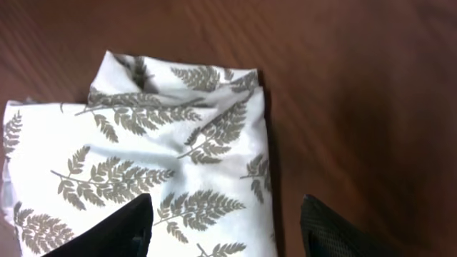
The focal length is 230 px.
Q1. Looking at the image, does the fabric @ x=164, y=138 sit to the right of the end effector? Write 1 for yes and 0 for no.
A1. 0

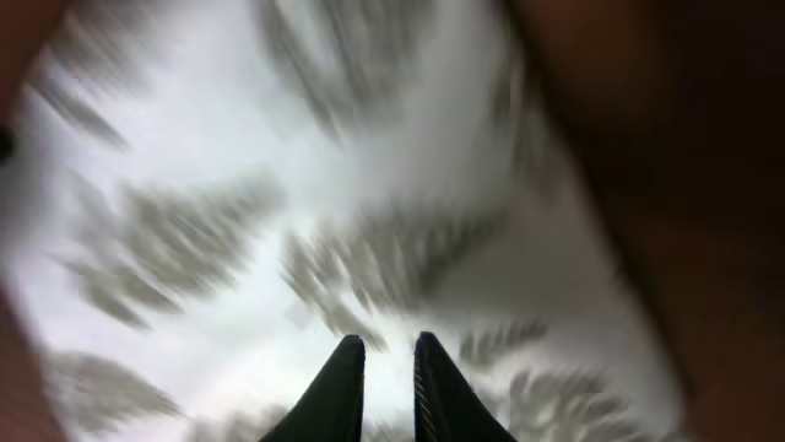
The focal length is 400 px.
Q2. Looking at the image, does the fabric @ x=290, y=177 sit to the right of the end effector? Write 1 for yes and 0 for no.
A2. 0

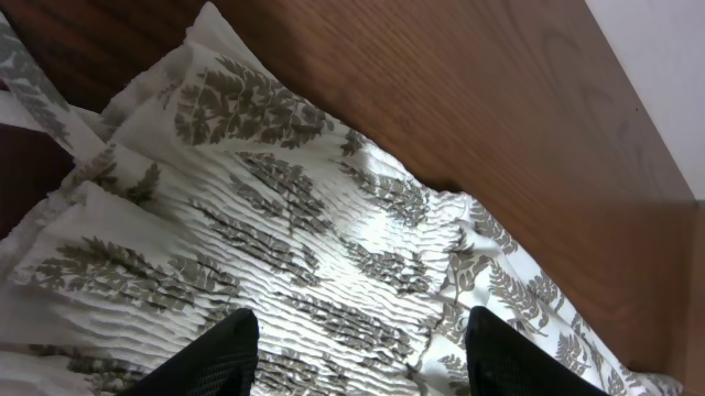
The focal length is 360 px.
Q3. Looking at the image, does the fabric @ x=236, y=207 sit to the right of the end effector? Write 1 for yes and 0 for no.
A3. 0

